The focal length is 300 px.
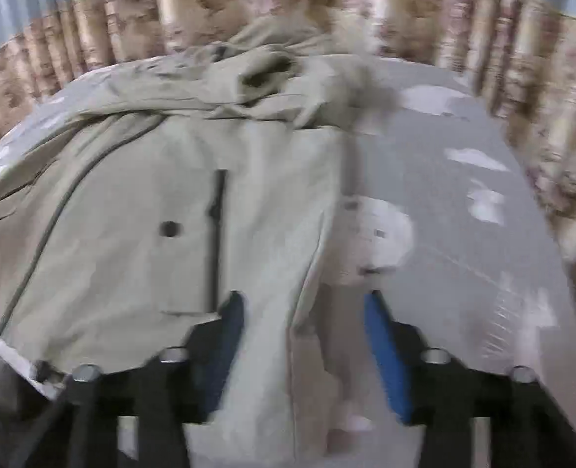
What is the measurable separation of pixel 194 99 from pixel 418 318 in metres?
0.35

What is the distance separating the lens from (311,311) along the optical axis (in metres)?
0.20

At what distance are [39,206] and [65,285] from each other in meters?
0.13

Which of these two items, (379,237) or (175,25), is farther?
(175,25)

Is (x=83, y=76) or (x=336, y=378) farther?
(x=83, y=76)

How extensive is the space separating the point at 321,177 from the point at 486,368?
0.675 feet

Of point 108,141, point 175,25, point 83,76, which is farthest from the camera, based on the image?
point 83,76

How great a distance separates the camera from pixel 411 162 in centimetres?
29.8

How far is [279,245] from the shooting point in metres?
0.22

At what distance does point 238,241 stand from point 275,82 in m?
0.23

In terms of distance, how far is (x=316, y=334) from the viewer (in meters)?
0.18

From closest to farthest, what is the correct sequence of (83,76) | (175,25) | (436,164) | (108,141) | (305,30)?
(436,164)
(108,141)
(305,30)
(175,25)
(83,76)

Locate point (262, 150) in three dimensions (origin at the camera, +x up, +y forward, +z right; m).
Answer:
(0.088, 0.313, -0.027)

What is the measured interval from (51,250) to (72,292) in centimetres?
6.1

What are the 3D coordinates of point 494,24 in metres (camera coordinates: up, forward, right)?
(0.462, 0.438, 0.454)

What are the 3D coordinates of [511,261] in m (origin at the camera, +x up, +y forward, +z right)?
(-0.026, 0.209, 0.191)

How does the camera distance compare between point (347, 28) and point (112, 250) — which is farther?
point (347, 28)

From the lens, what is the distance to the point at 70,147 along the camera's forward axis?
359mm

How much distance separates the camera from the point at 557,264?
20.0 centimetres

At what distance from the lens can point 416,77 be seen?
471 millimetres

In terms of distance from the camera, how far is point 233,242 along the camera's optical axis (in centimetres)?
23.4

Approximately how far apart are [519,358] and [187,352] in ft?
0.70

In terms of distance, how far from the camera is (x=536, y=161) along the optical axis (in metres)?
0.59
